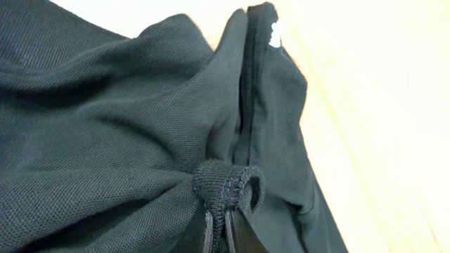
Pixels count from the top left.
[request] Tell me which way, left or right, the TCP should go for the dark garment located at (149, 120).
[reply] Left.
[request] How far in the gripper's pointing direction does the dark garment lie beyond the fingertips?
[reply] 2 cm.
